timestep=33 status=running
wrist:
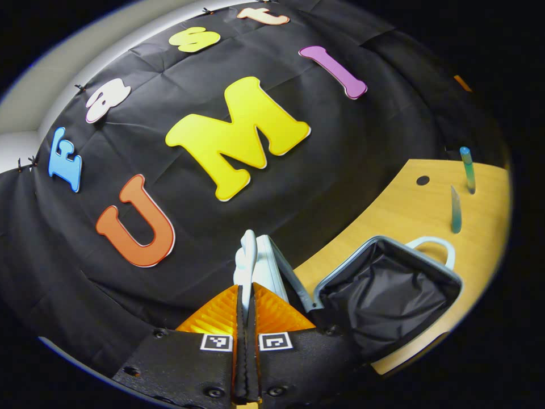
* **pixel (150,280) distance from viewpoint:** 485 millimetres.
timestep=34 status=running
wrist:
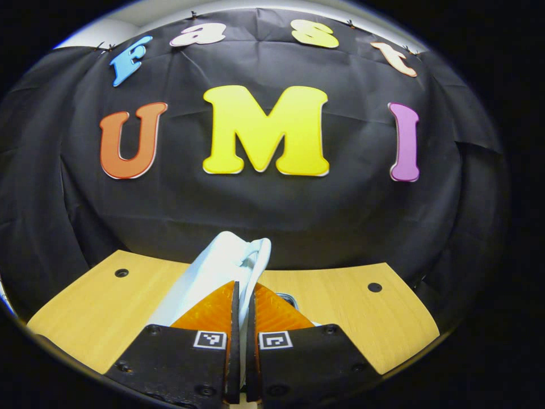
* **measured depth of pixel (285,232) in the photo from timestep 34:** 517 millimetres.
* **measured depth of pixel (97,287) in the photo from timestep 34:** 298 millimetres.
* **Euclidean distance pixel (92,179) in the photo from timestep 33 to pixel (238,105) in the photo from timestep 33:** 582 millimetres.
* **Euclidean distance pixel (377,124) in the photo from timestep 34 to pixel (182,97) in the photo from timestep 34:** 582 millimetres.
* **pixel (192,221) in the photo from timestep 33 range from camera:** 481 millimetres.
